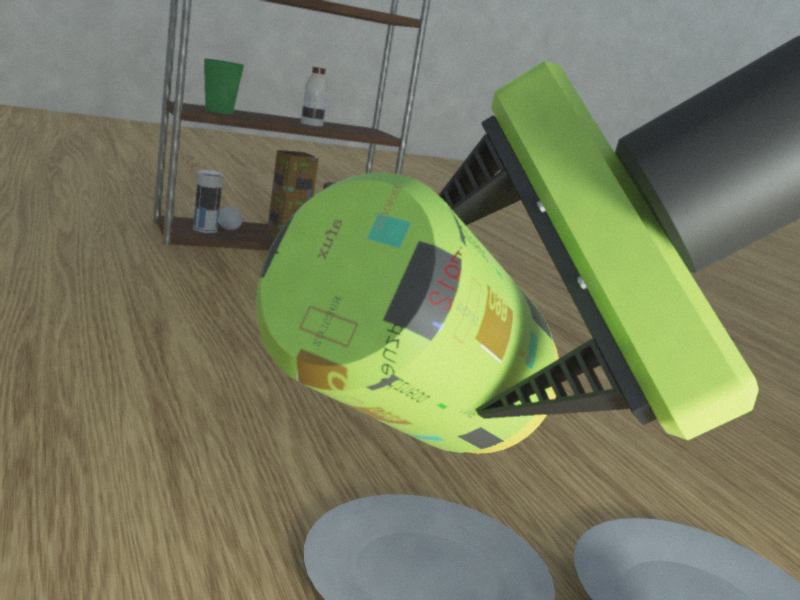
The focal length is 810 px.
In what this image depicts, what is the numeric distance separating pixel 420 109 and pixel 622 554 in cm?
339.8

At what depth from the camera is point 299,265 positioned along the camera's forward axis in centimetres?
25.7

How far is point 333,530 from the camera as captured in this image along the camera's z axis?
30.96 inches

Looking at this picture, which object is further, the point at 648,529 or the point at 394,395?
the point at 648,529

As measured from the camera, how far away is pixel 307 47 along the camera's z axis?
3703mm

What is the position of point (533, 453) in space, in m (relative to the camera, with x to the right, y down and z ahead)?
(0.174, 0.200, 1.052)

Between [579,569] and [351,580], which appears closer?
[351,580]

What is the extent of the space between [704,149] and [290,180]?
5.235 feet

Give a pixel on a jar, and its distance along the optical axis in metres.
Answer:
(400, 313), 0.234 metres

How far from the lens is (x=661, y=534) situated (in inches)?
34.62

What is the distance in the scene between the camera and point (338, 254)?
252mm

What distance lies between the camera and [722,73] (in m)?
4.639

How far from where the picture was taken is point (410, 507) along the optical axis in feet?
2.789

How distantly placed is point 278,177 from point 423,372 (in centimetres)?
163.4

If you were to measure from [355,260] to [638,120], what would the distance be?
459.7 centimetres

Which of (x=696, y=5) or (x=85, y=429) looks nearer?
(x=85, y=429)

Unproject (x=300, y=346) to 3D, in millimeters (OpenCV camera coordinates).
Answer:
(-30, 14, 246)

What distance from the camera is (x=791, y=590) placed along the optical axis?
32.00 inches
